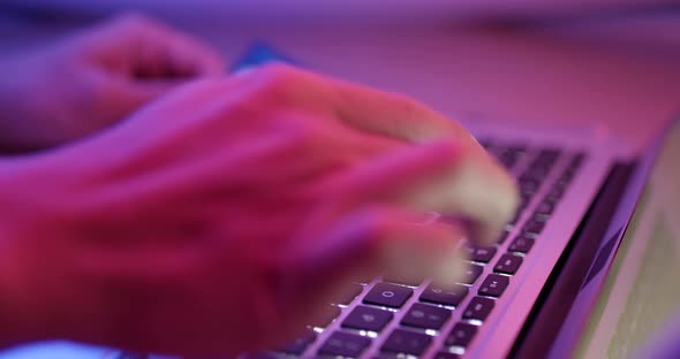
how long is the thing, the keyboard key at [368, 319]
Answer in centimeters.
Maybe 1.5cm.
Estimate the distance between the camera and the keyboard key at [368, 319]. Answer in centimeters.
I'd estimate 34.2cm.
